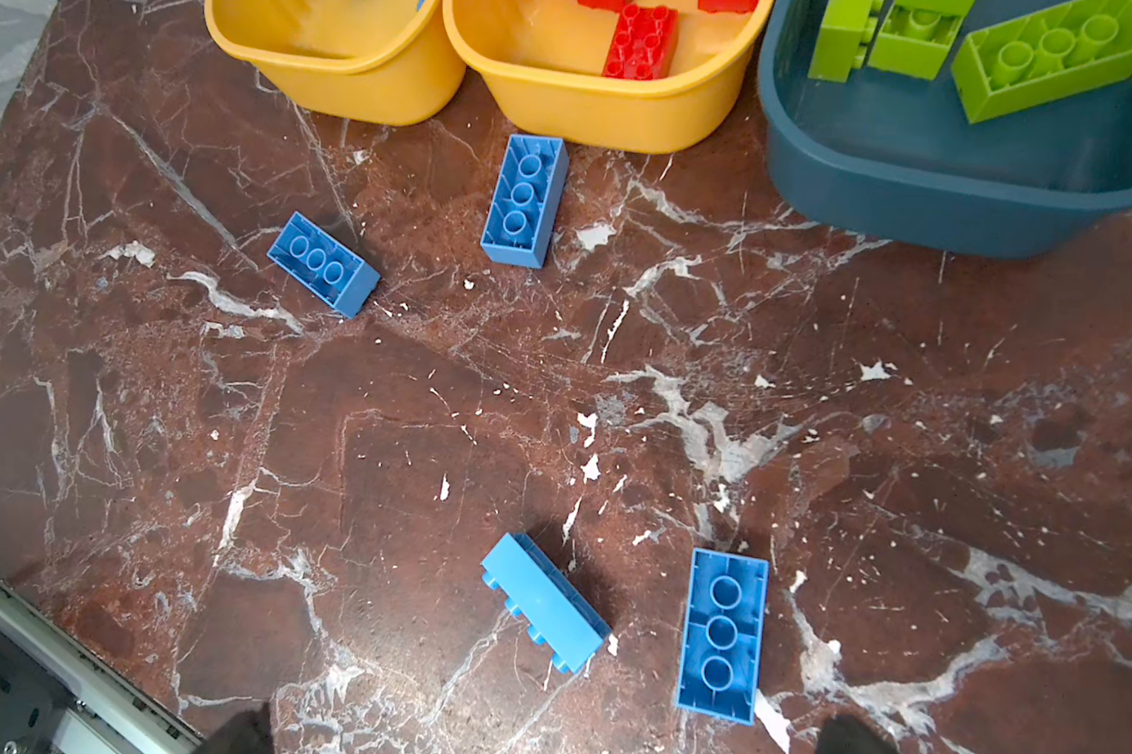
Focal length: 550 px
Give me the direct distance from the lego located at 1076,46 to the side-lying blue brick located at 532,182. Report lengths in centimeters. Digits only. 25
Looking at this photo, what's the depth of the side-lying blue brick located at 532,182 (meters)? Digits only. 0.31
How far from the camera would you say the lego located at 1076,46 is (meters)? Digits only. 0.24
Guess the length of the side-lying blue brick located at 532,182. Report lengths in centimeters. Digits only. 7
